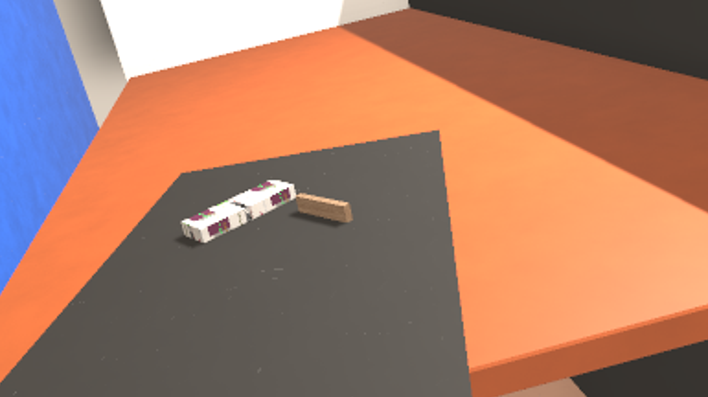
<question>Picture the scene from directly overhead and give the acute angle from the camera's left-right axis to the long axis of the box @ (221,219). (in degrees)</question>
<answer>43</answer>
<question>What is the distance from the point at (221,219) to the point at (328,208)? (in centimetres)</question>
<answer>12.0</answer>
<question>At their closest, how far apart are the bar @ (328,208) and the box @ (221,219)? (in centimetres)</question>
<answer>3.7</answer>
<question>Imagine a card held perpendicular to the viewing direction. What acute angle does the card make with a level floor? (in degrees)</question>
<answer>69</answer>
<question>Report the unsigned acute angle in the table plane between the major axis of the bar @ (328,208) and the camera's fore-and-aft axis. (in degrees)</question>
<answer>41</answer>
